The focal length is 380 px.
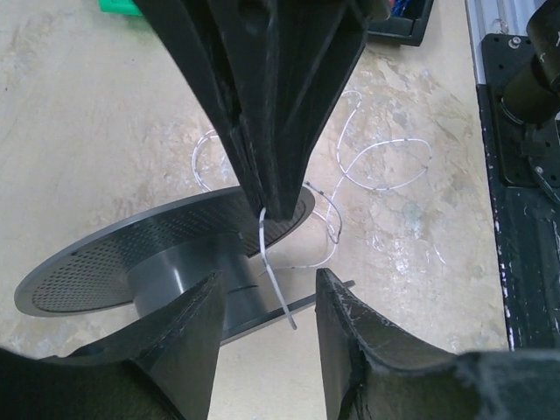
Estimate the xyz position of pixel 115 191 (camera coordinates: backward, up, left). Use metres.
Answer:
(-0.384, 0.019, 0.166)

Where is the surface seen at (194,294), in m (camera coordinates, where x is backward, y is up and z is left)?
(-0.112, -0.025, 0.025)

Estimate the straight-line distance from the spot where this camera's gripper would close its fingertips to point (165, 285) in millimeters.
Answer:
96

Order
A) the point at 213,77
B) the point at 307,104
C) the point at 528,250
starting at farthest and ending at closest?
the point at 528,250 > the point at 307,104 > the point at 213,77

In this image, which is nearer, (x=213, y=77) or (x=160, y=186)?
(x=213, y=77)

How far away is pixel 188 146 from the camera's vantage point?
40.3cm

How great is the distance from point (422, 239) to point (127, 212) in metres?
0.299

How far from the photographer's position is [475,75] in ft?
1.471

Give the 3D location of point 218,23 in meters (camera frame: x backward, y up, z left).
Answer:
(-0.096, 0.048, 0.016)

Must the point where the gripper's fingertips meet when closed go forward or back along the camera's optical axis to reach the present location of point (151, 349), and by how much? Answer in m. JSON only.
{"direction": "back", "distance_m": 0.075}

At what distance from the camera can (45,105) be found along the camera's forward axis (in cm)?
41.1

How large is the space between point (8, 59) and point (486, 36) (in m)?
0.562

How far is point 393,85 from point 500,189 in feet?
0.551

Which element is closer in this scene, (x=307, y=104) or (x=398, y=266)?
(x=307, y=104)

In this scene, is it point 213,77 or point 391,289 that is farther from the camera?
point 391,289

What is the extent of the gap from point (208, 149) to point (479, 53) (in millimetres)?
352

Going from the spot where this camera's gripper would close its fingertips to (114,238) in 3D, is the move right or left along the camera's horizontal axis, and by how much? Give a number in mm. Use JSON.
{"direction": "left", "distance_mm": 74}

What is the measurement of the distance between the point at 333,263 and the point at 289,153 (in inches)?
9.99

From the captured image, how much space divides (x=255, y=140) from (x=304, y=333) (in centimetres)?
26.8

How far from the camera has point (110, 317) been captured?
1.133 ft

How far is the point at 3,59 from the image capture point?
428 millimetres

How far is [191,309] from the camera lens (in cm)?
9.9

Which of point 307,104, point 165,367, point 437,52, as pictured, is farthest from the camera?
point 437,52

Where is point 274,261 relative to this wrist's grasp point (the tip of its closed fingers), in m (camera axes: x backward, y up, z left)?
(-0.220, -0.024, 0.002)

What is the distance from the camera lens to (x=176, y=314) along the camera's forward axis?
0.314 feet

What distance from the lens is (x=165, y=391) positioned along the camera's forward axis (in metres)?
0.071

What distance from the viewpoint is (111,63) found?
0.432 meters
